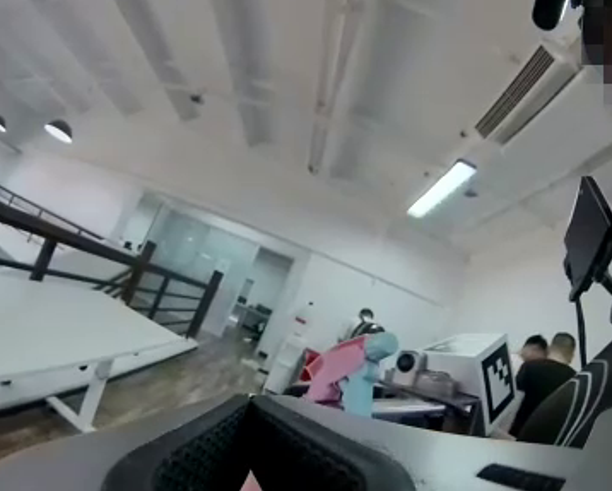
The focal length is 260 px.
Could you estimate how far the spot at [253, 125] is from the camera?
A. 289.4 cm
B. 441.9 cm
B.
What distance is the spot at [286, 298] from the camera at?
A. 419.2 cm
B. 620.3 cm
B.
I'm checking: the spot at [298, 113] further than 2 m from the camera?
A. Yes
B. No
A.
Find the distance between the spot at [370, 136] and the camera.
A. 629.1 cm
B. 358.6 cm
B.
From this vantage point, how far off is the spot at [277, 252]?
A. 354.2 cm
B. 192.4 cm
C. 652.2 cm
C.
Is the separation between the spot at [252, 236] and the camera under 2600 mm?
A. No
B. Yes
A.
